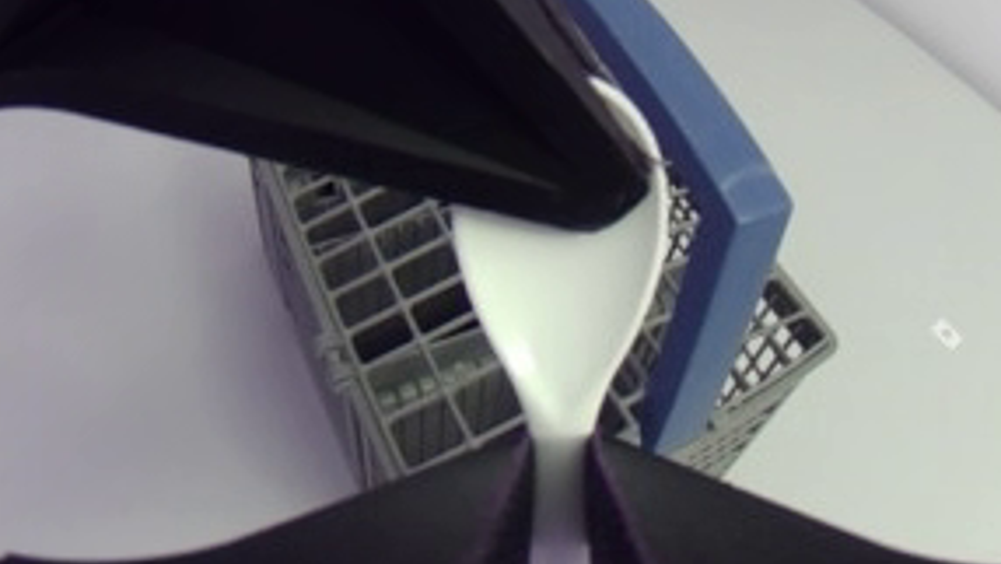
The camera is 313 mm above the table.
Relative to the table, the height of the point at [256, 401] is 0 mm.
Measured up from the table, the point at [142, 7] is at 266 mm.
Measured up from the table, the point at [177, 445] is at 0 mm.
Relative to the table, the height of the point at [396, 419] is 121 mm.
